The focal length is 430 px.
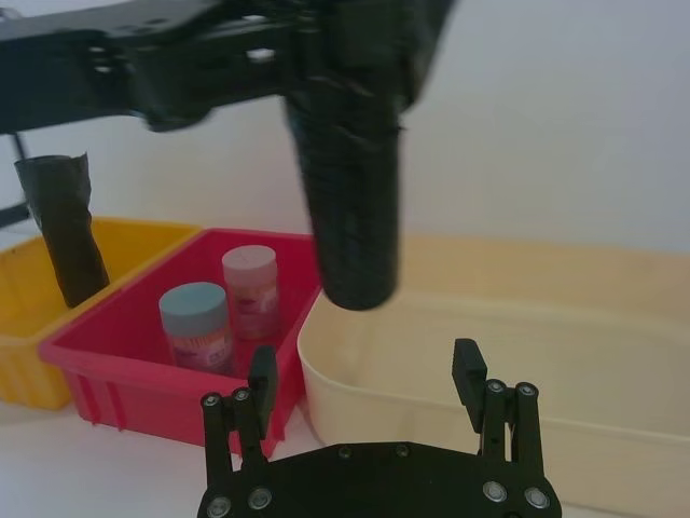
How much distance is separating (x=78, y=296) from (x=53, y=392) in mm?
157

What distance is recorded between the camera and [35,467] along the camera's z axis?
288 millimetres

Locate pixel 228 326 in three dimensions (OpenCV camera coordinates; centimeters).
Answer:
(-9.3, 5.4, 33.7)

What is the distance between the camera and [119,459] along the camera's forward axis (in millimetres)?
294

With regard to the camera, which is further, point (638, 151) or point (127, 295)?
point (638, 151)

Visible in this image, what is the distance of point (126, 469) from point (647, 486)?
0.320 meters

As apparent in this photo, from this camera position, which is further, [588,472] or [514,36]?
[514,36]

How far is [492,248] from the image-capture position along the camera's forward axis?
1.476ft

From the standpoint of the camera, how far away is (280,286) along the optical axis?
0.493m

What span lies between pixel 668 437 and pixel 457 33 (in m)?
0.379

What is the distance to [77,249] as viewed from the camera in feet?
1.436

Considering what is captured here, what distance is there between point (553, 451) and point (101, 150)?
0.604 m

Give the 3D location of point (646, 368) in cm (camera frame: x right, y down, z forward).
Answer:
(27.0, 9.9, 37.8)

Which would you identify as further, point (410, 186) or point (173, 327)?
point (410, 186)

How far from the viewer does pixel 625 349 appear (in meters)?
0.403

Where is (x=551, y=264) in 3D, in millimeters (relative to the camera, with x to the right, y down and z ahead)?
(215, 7, 443)

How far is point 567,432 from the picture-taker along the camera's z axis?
220mm

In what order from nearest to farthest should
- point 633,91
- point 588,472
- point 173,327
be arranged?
1. point 588,472
2. point 173,327
3. point 633,91

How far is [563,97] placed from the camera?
42.3 cm

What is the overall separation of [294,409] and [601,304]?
337 mm

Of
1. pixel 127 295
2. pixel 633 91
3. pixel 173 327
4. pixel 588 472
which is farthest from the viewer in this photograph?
pixel 633 91

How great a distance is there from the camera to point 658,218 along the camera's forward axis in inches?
17.89

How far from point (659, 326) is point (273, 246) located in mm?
413
